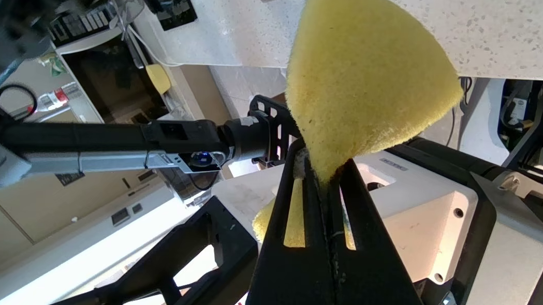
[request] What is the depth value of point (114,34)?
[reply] 131 cm.
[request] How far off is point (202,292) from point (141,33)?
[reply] ~128 cm
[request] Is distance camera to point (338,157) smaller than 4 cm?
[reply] No.
